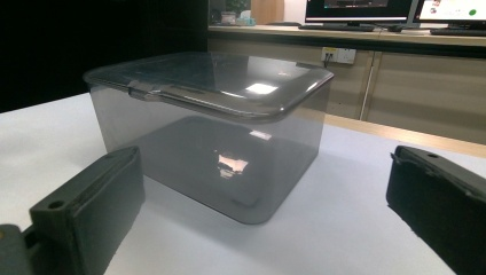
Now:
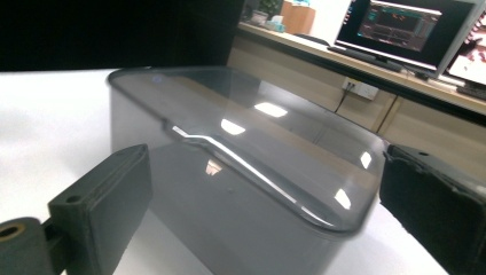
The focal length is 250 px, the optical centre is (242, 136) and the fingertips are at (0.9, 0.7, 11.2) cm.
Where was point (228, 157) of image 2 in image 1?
[179, 97]
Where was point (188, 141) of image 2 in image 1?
[149, 95]
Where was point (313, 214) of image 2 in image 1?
[248, 111]
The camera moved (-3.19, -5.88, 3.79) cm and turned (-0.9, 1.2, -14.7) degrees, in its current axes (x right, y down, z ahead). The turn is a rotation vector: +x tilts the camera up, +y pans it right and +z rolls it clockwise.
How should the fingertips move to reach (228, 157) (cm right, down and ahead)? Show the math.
Match in image 1: (179, 97)
Lens distortion: small
Without the rotation = (179, 97) rotated by (0.9, -1.2, 14.7) degrees = (186, 77)
Shift in y = 77 − 157 = -80 px
Pixels from centre = 77 − 136 = -59 px
Depth = (focal length × move down − pixels from centre × move ahead) ÷ shift = (250 × (-5.88) − (-59) × 3.79) ÷ (-80) = (-1470 − (-223.61)) ÷ (-80) = -1246.39 ÷ (-80) = 15.6 cm
Right of the camera = (x − centre x) × depth ÷ focal length = (228 − 242) × 15.6 ÷ 250 = -0.9 cm
Down from the camera = (y − centre y) × depth ÷ focal length = (157 − 136) × 15.6 ÷ 250 = 1.3 cm
Offset = (right, down, depth) − fingertips = (-0.9, 1.3, 15.6) − (0.9, 0.7, 11.2) = (-1.8, 0.6, 4.4) cm
Is that point where the fingertips would close? no
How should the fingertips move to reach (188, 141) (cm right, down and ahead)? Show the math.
Match in image 1: (149, 95)
Lens distortion: small
Without the rotation = (149, 95) rotated by (0.9, -1.2, 14.7) degrees = (157, 67)
Shift in y = 67 − 141 = -74 px
Pixels from centre = 67 − 136 = -69 px
Depth = (focal length × move down − pixels from centre × move ahead) ÷ shift = (250 × (-5.88) − (-69) × 3.79) ÷ (-74) = (-1470 − (-261.51)) ÷ (-74) = -1208.49 ÷ (-74) = 16.3 cm
Right of the camera = (x − centre x) × depth ÷ focal length = (188 − 242) × 16.3 ÷ 250 = -3.5 cm
Down from the camera = (y − centre y) × depth ÷ focal length = (141 − 136) × 16.3 ÷ 250 = 0.3 cm
Offset = (right, down, depth) − fingertips = (-3.5, 0.3, 16.3) − (0.9, 0.7, 11.2) = (-4.4, -0.4, 5.1) cm
Is that point where the fingertips would close? no
